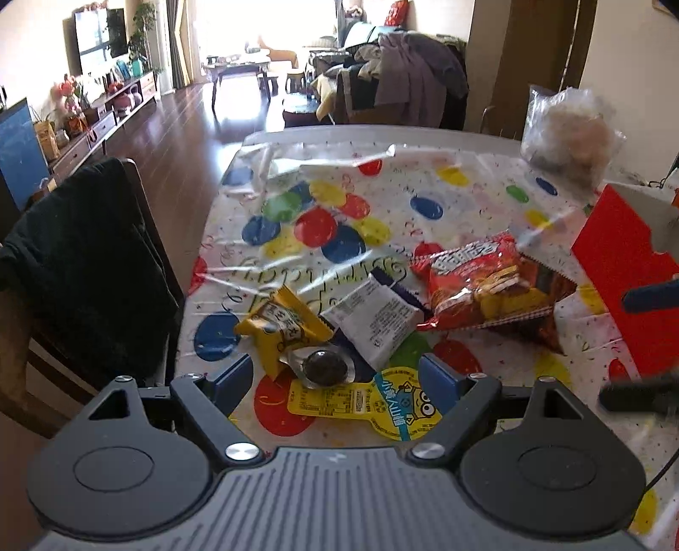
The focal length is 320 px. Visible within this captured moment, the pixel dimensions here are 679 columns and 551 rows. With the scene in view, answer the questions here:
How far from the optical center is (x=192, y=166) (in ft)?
6.574

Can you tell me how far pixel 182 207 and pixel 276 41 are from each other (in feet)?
10.907

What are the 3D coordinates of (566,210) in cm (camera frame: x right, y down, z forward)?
(36.6, -11.4, 39.9)

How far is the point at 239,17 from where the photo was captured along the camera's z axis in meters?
2.972

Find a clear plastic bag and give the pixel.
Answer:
[569, 135]

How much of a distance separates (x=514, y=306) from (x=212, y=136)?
9.081 feet

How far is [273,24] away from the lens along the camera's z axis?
10.390ft

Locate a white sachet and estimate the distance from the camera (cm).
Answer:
[374,322], 23.3 cm

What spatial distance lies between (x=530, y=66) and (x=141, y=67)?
4.150 meters

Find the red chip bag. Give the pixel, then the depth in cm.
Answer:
(471, 279), 21.9 cm

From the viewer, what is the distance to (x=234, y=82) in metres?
3.007

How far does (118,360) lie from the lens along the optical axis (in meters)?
0.388

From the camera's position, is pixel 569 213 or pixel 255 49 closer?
pixel 569 213

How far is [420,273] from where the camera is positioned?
27.9 centimetres

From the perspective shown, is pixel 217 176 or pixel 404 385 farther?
pixel 217 176

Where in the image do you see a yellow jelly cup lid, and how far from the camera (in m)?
(374, 401), 0.196 m

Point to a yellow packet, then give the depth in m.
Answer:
[280,322], 0.219 m

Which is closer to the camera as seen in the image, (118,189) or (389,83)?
(118,189)

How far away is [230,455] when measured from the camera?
0.057 meters

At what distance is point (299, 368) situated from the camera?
202mm

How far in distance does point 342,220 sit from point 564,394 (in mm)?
279

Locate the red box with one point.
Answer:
(615, 271)

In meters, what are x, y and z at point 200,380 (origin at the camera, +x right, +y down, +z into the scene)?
(-0.045, 0.033, 0.096)
